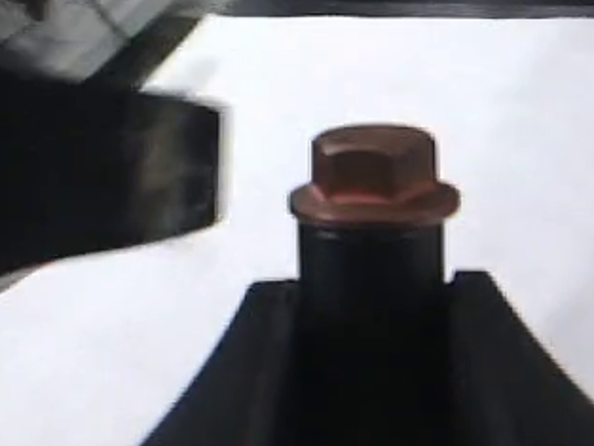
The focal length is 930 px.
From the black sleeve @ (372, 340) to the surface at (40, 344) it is 21 inches.
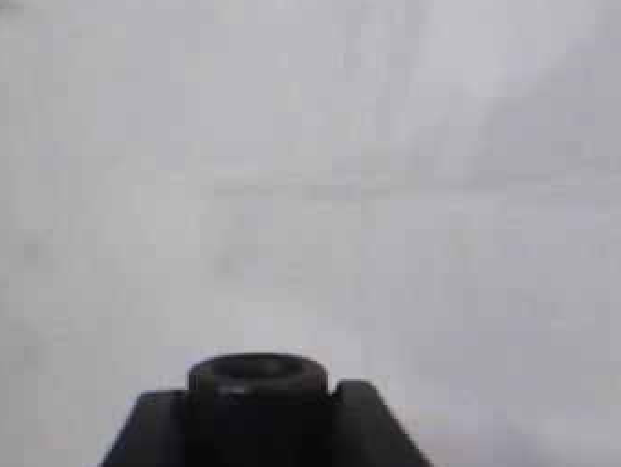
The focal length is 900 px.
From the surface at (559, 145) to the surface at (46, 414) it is 5 inches.
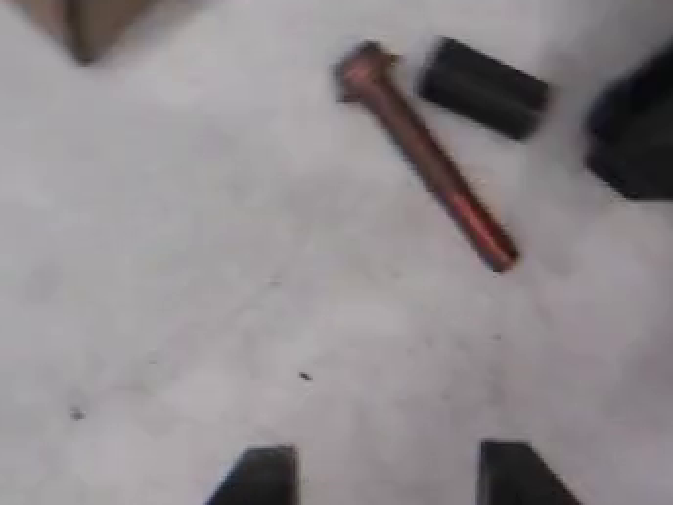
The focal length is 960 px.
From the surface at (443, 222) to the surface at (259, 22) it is 3 inches.
